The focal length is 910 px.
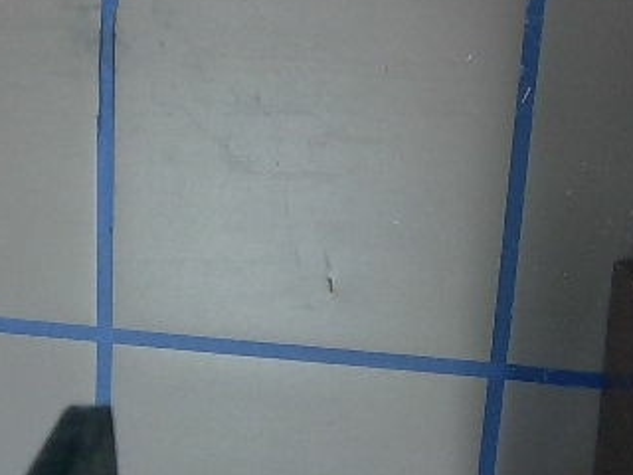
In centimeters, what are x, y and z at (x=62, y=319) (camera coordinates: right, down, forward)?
(-15.7, 5.1, 57.0)

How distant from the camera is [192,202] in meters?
0.55

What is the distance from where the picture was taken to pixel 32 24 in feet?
1.76

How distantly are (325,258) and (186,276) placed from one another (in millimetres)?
85

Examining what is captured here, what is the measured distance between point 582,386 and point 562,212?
105 mm

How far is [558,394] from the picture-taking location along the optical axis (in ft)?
1.79

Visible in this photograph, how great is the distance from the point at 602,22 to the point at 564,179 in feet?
0.29

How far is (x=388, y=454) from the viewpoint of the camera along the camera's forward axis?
1.851 feet

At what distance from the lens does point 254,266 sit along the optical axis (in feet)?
1.81

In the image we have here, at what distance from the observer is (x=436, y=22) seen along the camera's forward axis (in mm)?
511

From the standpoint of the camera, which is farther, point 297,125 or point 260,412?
point 260,412

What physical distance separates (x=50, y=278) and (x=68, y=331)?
0.04 meters

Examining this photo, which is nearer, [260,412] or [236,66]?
[236,66]

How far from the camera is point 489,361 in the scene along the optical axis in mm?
546

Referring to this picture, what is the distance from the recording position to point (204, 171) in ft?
1.78

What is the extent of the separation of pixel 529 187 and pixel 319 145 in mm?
123

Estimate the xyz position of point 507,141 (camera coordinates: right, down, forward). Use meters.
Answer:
(0.109, -0.055, 0.520)

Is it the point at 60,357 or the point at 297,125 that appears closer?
the point at 297,125

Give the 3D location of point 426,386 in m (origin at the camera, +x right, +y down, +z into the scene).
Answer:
(0.066, 0.089, 0.553)

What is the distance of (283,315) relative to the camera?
1.818 feet

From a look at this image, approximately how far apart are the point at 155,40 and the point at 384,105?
139 millimetres
